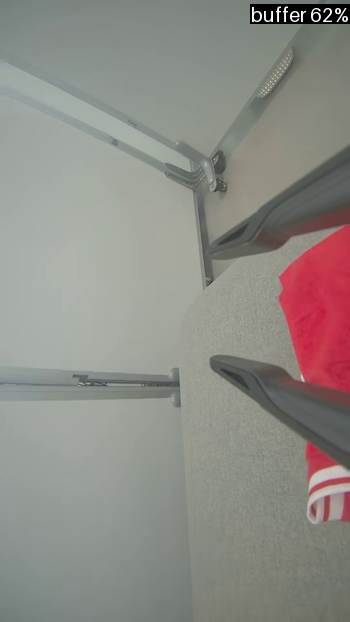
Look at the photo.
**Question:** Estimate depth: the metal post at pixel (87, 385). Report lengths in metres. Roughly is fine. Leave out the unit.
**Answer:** 0.61

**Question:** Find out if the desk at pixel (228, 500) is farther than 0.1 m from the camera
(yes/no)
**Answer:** yes

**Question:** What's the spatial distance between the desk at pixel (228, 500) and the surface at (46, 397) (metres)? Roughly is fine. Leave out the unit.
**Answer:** 0.48

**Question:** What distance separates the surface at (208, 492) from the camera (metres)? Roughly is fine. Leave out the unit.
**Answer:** 0.26

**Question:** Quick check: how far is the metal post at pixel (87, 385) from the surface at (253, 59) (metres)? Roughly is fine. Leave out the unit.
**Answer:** 1.18

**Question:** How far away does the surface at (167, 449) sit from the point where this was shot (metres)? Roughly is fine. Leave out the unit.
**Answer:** 0.66

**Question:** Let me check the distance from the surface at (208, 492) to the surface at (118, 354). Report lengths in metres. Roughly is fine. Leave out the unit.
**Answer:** 0.49

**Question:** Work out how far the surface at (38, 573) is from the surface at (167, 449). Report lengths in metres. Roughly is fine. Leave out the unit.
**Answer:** 0.34

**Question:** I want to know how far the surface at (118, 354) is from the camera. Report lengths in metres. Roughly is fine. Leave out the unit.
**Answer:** 0.68

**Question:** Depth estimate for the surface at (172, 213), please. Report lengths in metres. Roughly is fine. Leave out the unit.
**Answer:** 1.09

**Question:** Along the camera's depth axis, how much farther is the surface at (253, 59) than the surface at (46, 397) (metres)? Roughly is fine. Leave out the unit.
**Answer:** 0.24

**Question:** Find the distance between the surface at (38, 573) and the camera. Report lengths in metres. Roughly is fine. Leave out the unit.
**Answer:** 0.41

